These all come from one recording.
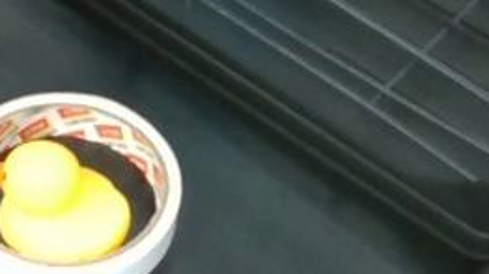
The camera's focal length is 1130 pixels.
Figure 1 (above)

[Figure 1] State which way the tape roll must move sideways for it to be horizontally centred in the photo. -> right
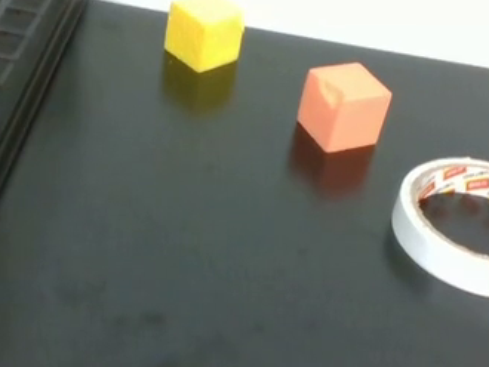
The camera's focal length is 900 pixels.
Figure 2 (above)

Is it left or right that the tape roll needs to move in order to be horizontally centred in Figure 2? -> left
